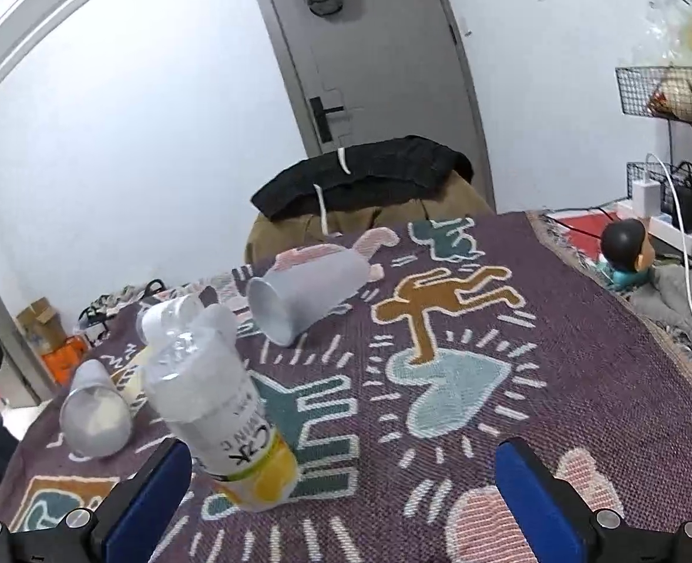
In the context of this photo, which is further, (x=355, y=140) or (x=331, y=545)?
(x=355, y=140)

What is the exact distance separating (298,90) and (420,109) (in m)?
0.579

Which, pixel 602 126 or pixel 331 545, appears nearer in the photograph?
pixel 331 545

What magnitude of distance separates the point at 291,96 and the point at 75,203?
1.396 metres

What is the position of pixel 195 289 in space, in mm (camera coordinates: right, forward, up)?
(-264, 602, -9)

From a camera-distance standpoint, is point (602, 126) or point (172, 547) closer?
point (172, 547)

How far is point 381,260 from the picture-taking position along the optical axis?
550 mm

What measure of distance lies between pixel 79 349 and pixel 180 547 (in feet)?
8.307

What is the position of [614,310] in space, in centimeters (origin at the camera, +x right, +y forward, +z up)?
(26.6, 28.8, -1.7)

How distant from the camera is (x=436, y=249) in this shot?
0.535 metres

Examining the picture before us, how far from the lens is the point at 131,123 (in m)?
1.547

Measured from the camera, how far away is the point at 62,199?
167.3 cm

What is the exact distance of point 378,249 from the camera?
0.561m

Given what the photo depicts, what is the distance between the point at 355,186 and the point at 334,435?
0.596 meters

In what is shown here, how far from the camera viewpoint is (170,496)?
3.24 inches

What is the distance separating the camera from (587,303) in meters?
0.317

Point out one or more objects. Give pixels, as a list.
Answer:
- glossy clear plastic bottle (218, 403)

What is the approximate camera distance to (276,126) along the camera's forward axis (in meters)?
1.619
